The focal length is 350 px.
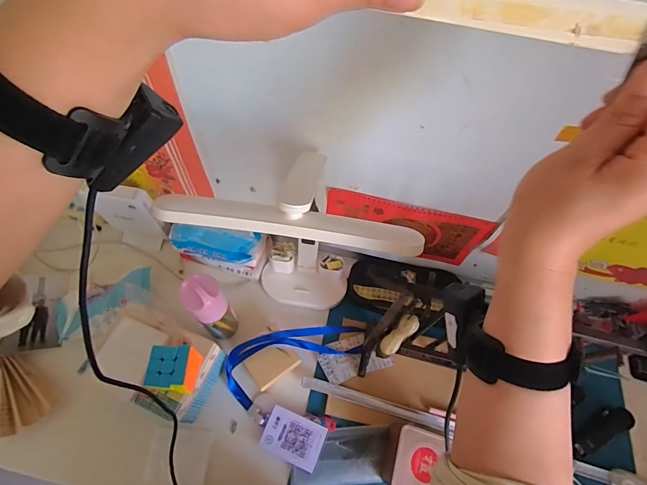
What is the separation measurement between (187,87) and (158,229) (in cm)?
34.3

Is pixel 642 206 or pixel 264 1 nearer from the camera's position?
pixel 264 1

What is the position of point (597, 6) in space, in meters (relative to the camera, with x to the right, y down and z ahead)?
(0.131, -0.113, 0.169)

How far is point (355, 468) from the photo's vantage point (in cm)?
57.9

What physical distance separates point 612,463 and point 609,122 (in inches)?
26.88

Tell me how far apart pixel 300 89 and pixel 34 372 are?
2.103 feet

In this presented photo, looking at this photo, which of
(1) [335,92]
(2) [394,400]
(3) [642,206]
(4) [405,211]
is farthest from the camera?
(2) [394,400]

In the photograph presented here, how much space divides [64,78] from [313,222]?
239mm

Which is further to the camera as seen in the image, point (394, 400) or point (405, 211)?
point (394, 400)

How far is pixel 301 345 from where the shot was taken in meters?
0.635

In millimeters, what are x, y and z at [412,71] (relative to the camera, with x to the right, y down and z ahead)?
(95, -182, 378)

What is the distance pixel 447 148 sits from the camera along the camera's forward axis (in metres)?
0.472

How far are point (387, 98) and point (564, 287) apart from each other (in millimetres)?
279

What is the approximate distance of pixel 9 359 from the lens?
60.0 cm

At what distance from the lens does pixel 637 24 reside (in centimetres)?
17.1

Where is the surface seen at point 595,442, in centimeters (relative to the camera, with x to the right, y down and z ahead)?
(44.4, 32.6, 57.6)

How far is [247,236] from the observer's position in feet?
2.256

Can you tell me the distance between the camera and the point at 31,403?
0.579 metres

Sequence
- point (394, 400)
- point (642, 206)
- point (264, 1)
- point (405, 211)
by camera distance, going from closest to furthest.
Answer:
point (264, 1)
point (642, 206)
point (405, 211)
point (394, 400)

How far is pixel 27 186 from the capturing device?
0.539 feet

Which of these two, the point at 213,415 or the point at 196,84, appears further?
the point at 213,415

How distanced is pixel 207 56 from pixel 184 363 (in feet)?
1.287

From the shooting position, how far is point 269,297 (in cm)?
69.7
